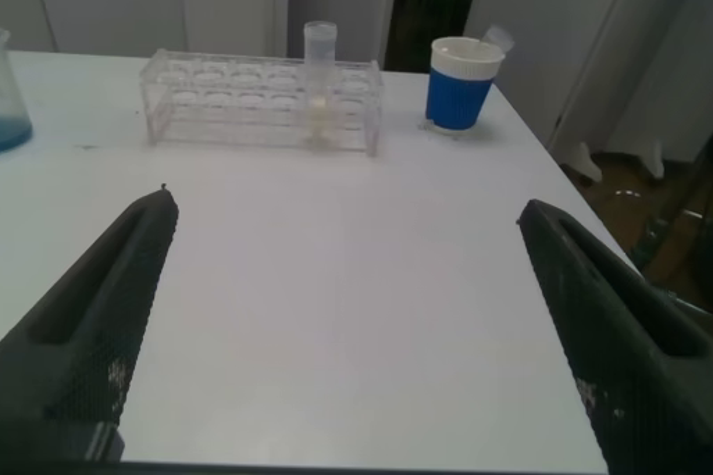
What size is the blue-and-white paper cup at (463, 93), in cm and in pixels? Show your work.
Actual span: about 10.2 cm
Edge pixels: (460, 130), (469, 38)
Span in the image = sqrt((469 - 460)^2 + (130 - 38)^2) = 92 px
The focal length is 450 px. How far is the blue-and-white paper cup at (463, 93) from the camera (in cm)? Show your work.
Depth = focal length * actual span / span in the image = 450 * 10.2 / 92 = 49.9 cm
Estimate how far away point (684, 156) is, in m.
1.803
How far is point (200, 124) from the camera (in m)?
0.471
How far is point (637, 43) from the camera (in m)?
1.496
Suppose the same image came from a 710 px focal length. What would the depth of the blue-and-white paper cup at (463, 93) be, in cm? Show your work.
Depth = focal length * actual span / span in the image = 710 * 10.2 / 92 = 78.7 cm
